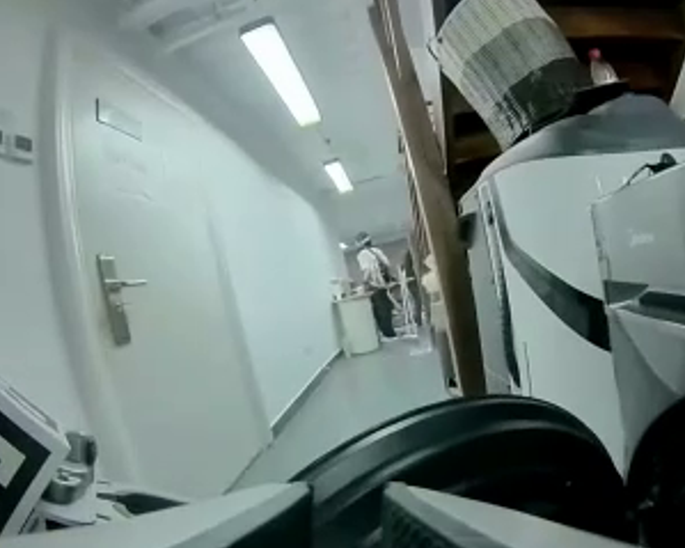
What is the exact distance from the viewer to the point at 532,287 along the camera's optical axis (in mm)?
701

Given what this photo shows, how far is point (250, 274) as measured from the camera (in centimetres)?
229.5

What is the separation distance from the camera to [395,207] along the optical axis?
4175mm

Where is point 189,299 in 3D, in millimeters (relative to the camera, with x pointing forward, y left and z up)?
(1601, 743, -111)

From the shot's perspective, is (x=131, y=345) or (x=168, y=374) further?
(x=168, y=374)

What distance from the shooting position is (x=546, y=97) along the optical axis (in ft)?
2.490

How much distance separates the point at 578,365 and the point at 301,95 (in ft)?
7.638

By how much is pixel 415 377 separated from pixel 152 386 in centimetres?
198.9

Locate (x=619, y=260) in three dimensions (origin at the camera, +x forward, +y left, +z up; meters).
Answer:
(0.300, -0.285, 0.021)

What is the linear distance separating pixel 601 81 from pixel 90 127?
1.705 meters

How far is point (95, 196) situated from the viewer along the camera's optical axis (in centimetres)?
115.7

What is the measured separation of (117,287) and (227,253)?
922mm

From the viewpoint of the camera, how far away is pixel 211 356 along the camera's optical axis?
165.1cm

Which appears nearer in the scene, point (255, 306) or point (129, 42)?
point (129, 42)

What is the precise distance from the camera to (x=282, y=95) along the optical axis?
2.230 m

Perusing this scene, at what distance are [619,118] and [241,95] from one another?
2.637 metres

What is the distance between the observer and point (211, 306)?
1.776m

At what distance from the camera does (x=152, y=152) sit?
60.74 inches

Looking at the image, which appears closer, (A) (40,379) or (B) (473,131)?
(A) (40,379)

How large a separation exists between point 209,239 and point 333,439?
52.90 inches

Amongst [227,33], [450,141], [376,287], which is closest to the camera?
[450,141]

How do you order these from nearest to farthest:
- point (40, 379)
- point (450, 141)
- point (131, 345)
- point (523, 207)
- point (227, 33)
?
point (523, 207), point (40, 379), point (131, 345), point (450, 141), point (227, 33)

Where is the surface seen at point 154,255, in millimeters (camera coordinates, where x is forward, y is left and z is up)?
(1431, 823, 94)
